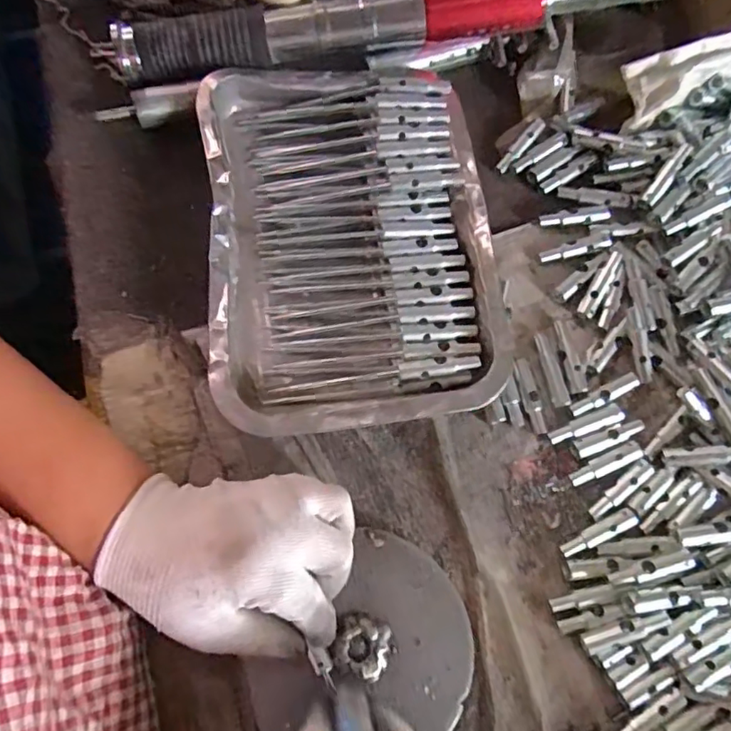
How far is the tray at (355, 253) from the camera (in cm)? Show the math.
Opposite edges: (348, 72), (348, 430)
Real size ≈ 23.6 cm
Size in the image = 430 - 72 = 358 px
Focal length ≈ 570 px
Depth = focal length × real size / size in the image = 570 × 23.6 / 358 = 37.6 cm
